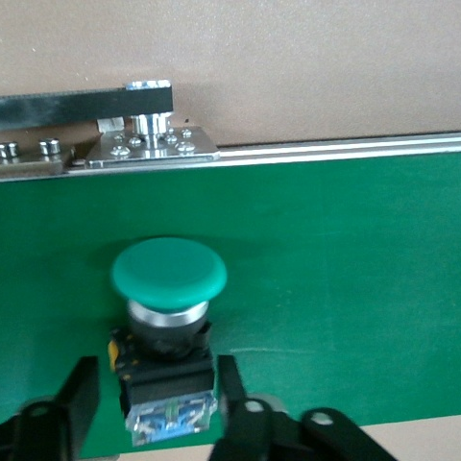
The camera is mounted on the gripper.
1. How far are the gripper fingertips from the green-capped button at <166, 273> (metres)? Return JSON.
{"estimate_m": 0.057}
